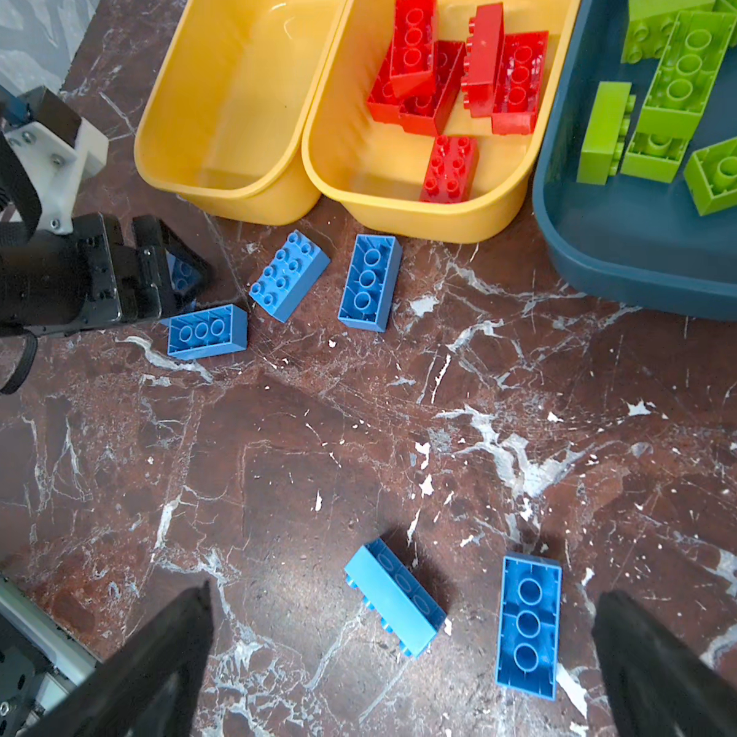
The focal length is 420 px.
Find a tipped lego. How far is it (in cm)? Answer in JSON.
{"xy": [395, 602], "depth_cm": 24.7}
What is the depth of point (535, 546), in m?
0.259
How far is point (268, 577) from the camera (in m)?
0.308
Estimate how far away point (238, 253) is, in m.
0.378
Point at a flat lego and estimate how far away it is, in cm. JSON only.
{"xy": [528, 628], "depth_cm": 23.6}
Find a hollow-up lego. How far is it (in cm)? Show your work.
Position in the image: (206, 330)
Opposite edges: (204, 310), (210, 356)
Apparent size = sqrt((210 - 204)^2 + (356 - 310)^2) = 46 px
Physical size: about 3.7 cm
Depth = focal length * physical size / apparent size = 420 * 3.7 / 46 = 33.8 cm
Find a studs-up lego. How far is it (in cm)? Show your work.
Position in the image: (288, 274)
Opposite edges: (264, 309), (313, 243)
Apparent size = sqrt((313 - 264)^2 + (309 - 243)^2) = 82 px
Physical size: about 6.2 cm
Depth = focal length * physical size / apparent size = 420 * 6.2 / 82 = 31.8 cm
